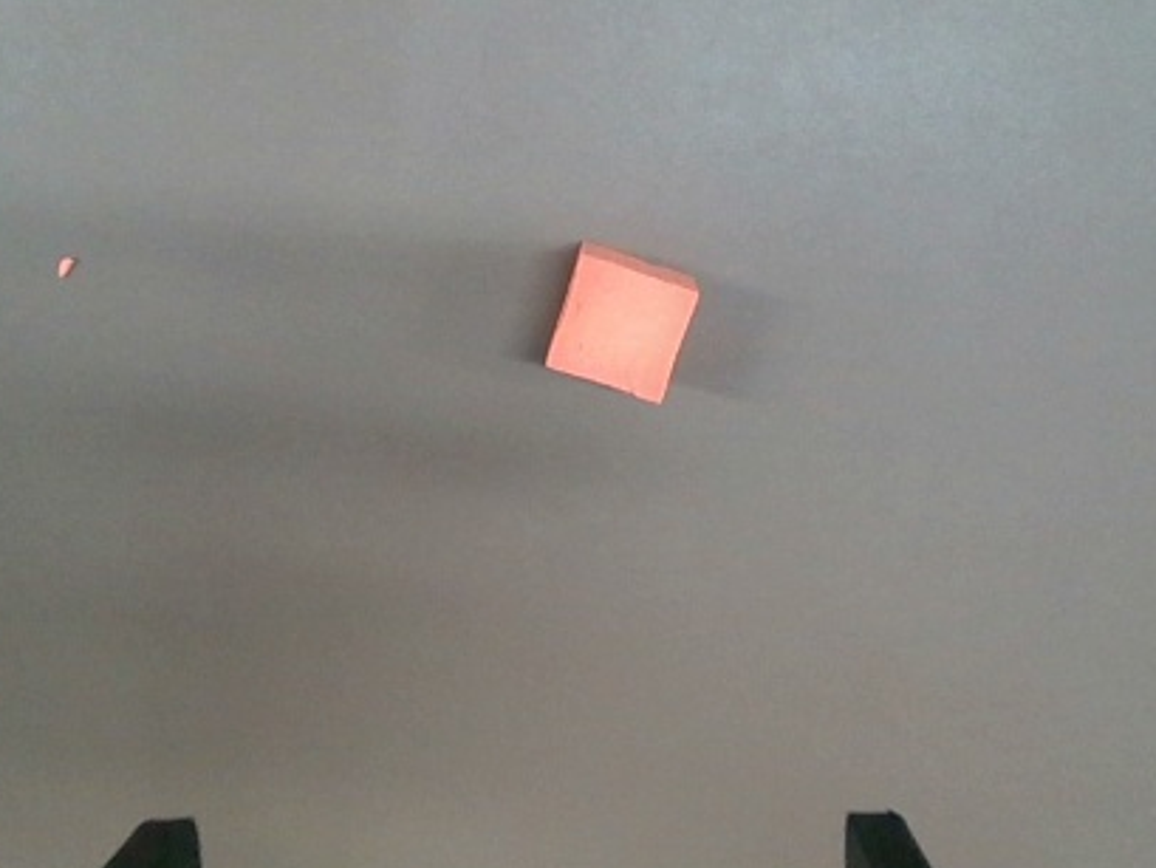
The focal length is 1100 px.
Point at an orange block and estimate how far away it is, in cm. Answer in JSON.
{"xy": [626, 318], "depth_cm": 54.4}
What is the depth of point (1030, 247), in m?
0.58
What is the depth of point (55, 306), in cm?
61.7
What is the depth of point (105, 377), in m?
0.63
